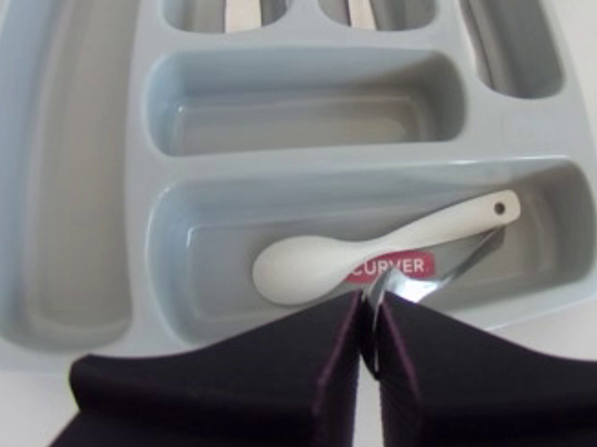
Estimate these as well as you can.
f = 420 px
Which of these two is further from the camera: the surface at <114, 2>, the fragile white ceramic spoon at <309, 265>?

It's the surface at <114, 2>.

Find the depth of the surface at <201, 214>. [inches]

The camera is 6 in from the surface at <201, 214>.

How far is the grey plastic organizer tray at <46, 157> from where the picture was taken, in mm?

Approximately 178 mm.

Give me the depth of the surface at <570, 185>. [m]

Somewhere near 0.17 m.

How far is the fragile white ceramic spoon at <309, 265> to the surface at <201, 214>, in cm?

Around 5 cm, point to point.

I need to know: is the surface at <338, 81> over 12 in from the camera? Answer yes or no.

No

